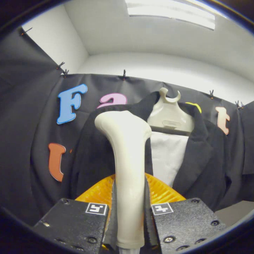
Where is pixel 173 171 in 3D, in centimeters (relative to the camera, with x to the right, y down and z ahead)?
(8.8, 9.7, 19.0)

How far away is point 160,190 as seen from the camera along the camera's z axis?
9.1 centimetres

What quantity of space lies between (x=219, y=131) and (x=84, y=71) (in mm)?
1680

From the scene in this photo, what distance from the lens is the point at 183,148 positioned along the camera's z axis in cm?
20.8

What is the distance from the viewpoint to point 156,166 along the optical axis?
19.6 cm

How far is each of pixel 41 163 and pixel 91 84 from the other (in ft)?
2.482

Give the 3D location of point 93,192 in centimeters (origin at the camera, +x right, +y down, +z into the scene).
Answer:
(-3.3, 7.2, 8.8)

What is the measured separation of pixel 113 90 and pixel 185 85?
65.9cm

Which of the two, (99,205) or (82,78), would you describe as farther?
(82,78)

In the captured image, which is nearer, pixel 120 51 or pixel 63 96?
pixel 63 96

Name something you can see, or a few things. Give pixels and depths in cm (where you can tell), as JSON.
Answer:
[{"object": "cream hanger", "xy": [170, 116]}, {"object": "white panel", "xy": [168, 157], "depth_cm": 20.4}, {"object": "black jacket", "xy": [206, 155], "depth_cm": 18.8}, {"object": "cream garment steamer", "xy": [129, 165], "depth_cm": 11.0}]

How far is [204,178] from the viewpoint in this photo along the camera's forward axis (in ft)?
0.567

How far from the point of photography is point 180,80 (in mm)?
961

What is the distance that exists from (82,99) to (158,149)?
0.702 meters

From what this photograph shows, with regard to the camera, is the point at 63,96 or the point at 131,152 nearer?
the point at 131,152

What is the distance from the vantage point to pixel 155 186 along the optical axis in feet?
0.329

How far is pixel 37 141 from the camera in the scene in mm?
569

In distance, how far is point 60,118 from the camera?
67.8 cm
